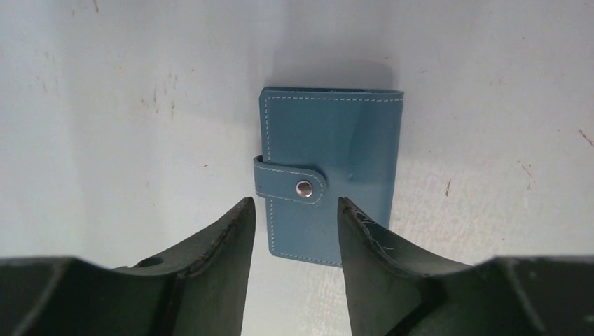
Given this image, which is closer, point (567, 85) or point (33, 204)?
point (567, 85)

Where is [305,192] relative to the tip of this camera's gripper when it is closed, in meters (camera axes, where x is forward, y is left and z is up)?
(0.023, -0.005, 0.005)

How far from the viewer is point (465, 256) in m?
0.182

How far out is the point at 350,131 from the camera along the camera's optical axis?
0.155 meters

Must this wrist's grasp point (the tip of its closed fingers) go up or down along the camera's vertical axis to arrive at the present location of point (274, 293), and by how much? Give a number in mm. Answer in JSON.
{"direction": "down", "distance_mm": 77}

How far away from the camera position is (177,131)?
20.0 centimetres

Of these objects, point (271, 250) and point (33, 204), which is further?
point (33, 204)

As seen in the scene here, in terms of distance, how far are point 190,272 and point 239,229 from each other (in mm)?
46

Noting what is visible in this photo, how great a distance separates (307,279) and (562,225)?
0.512 feet

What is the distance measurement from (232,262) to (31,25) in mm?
224

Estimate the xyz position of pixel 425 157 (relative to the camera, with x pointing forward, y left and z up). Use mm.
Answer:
(168, -71, 7)

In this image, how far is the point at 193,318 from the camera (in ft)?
0.209

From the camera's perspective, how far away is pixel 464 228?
0.177m

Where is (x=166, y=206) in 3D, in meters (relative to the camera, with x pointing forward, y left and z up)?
(0.224, 0.099, -0.028)

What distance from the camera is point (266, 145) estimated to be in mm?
171

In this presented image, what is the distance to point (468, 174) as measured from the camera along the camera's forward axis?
16.6 cm

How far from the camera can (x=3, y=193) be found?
0.262 metres

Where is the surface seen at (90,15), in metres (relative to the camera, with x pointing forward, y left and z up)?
(0.186, 0.130, 0.096)

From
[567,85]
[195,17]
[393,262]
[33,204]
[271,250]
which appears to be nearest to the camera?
[393,262]

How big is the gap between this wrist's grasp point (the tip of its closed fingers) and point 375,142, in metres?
0.052

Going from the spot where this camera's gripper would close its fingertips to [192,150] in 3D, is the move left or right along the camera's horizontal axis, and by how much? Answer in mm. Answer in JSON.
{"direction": "left", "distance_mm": 70}

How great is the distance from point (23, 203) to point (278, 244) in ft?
0.783

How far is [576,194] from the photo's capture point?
0.514ft

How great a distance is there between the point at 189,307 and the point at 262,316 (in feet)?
0.659

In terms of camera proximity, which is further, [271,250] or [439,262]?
[271,250]

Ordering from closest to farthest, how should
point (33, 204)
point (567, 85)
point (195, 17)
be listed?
point (567, 85) < point (195, 17) < point (33, 204)

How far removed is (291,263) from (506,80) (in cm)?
16.9
